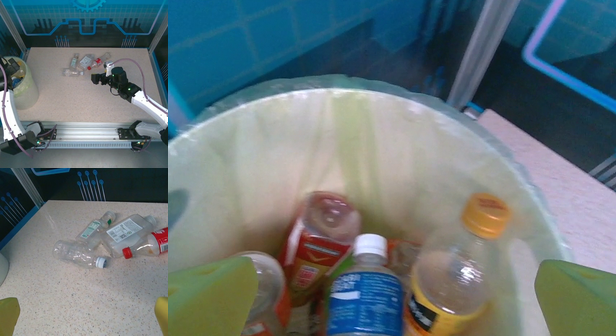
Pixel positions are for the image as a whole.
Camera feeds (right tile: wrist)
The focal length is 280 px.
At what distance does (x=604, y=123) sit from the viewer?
1.663ft

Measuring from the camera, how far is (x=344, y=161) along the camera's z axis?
10.66 inches

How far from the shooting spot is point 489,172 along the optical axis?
203 millimetres

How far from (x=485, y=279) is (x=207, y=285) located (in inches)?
7.50

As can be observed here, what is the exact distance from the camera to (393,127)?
0.752ft

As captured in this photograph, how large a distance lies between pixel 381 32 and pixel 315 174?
0.167 meters

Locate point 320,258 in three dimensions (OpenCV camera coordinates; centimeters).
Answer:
(-7.4, 9.3, 29.0)

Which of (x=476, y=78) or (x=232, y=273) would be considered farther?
(x=476, y=78)

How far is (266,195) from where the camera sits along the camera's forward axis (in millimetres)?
257

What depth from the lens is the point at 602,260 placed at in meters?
0.485

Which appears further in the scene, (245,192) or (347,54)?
(347,54)

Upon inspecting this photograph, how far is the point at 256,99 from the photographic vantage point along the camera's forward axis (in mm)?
194

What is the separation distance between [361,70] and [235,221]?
0.657 feet

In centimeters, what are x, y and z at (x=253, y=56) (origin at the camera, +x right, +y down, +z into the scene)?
(-9.9, -8.0, 20.0)

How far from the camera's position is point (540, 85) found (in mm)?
542

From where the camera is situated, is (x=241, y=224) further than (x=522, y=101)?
No

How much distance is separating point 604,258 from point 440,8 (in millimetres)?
493

